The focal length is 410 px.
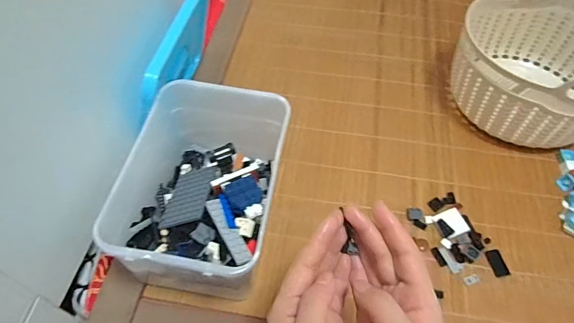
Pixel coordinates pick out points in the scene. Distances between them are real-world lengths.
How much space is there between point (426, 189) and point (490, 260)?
11.1 centimetres

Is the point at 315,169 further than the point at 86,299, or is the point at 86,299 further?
the point at 315,169

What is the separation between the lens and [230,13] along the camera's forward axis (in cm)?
74.9

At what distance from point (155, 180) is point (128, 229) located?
2.83 inches

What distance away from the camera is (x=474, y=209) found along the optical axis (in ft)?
1.681

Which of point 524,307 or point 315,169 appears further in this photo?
point 315,169

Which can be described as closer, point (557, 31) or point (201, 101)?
point (201, 101)

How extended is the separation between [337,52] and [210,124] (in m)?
0.286

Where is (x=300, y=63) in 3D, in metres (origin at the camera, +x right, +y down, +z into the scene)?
(0.023, -0.161, 0.671)

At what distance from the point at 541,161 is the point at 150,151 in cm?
50.8

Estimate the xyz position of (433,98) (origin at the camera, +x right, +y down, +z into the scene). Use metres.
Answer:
(0.227, -0.098, 0.630)

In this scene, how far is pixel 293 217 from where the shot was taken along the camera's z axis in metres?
0.506

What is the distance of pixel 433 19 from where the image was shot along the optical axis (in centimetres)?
75.1

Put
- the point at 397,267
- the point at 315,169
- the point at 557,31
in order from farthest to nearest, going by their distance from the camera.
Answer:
the point at 557,31 > the point at 315,169 > the point at 397,267

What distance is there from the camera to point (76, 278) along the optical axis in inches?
18.00

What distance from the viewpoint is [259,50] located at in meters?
0.687

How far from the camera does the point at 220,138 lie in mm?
547

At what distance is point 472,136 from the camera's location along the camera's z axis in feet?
1.916

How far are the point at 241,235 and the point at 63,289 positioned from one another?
20.0 cm

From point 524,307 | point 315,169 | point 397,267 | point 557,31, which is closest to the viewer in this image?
point 397,267

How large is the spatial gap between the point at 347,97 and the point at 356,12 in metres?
0.223

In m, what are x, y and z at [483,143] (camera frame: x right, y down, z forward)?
(0.277, -0.025, 0.575)

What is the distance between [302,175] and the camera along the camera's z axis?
1.776ft
